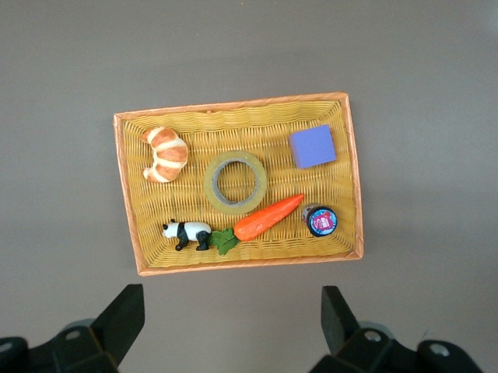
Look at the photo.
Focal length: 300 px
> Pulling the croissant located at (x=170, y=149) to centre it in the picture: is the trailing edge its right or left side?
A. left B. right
A.
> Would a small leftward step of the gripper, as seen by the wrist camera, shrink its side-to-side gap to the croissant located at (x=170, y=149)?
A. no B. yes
B.
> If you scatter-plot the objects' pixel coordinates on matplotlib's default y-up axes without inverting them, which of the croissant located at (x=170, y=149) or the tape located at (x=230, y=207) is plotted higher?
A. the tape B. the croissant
A.
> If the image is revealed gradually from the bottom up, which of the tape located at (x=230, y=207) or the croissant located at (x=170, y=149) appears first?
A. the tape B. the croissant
A.
